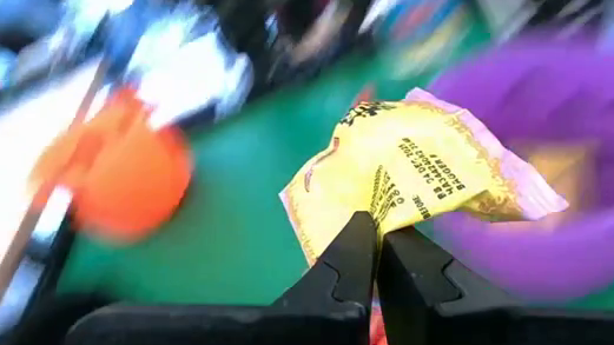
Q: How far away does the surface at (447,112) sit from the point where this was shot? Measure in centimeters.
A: It's about 11.3 cm away.
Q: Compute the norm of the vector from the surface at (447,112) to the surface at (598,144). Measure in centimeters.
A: That's roughly 27.7 cm.
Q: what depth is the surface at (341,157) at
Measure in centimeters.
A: 11.9 cm, roughly.
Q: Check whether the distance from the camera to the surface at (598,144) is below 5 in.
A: No.
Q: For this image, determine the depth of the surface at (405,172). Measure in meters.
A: 0.103 m or so.
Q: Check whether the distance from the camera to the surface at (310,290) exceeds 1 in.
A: Yes.
